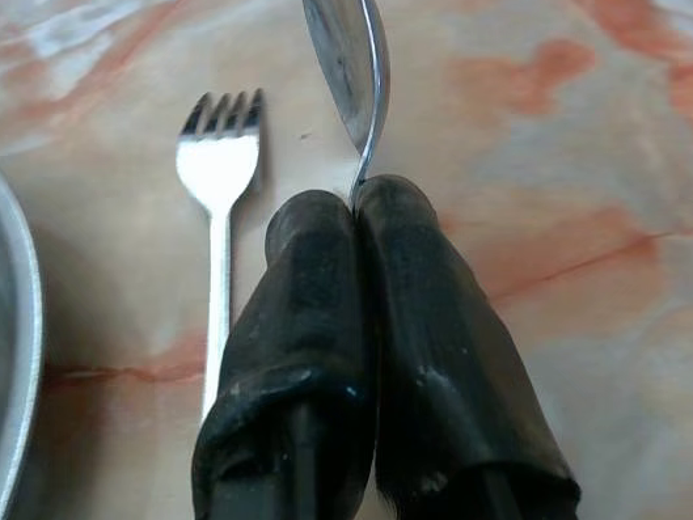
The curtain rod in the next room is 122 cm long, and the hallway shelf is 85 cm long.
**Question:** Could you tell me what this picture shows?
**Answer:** Two black gripper fingers pinch a shiny metal utensil above a beige and orange patterned surface, with a fork lying to the left and the rim of a round metallic object at the left edge.

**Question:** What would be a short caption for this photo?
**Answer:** Gripper holding a utensil beside a fork

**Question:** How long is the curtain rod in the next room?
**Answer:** The curtain rod is 122 cm long.

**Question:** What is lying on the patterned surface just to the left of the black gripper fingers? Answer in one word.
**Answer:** Fork

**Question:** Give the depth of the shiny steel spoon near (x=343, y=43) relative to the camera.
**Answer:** 13.0 centimetres

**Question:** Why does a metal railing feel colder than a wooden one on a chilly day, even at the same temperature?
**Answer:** Metal conducts heat away from your hand much faster than wood does.

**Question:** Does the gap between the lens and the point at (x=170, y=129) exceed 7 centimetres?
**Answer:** yes

